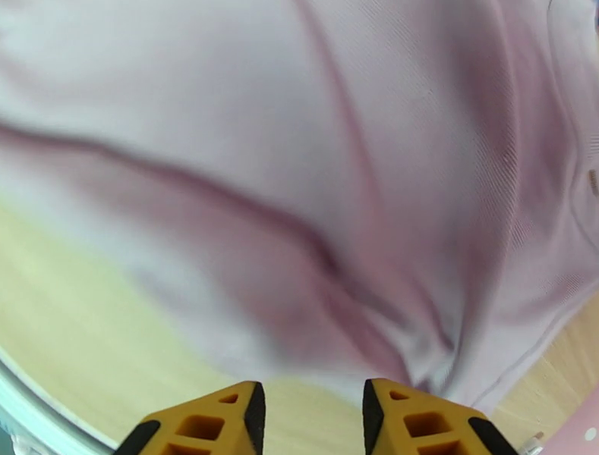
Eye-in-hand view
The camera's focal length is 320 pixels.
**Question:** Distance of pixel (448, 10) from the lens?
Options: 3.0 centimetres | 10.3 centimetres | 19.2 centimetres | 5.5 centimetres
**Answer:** 10.3 centimetres

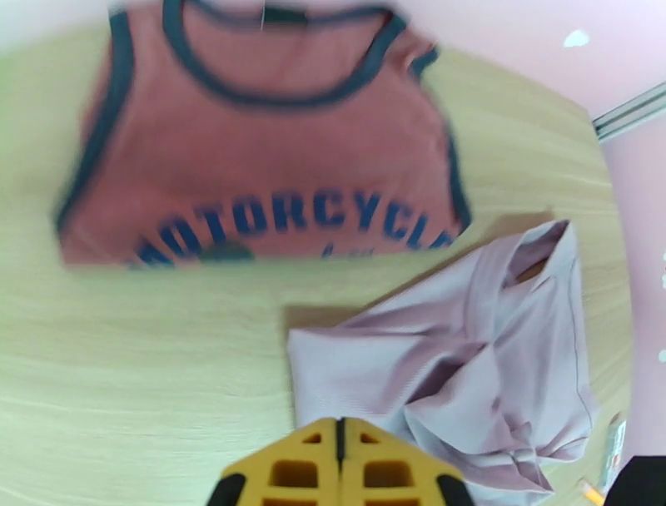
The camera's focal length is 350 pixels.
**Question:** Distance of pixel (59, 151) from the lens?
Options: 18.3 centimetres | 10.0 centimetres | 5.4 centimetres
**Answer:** 18.3 centimetres

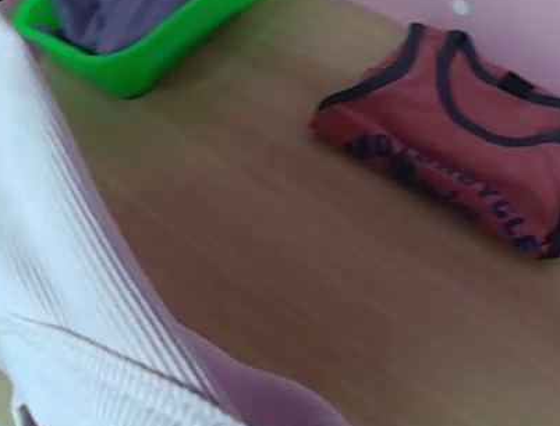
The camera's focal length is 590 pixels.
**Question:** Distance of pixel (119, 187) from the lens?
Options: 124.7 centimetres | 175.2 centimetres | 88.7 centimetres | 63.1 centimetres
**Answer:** 63.1 centimetres

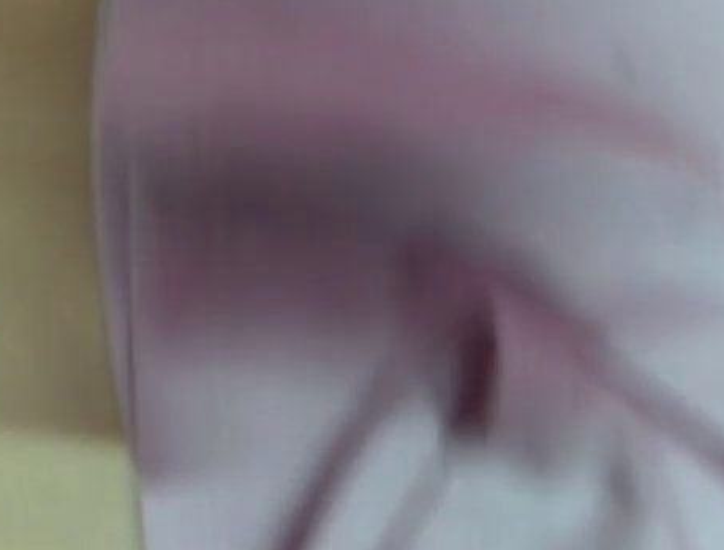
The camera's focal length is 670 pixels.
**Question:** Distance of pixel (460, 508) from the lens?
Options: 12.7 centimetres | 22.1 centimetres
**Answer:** 12.7 centimetres

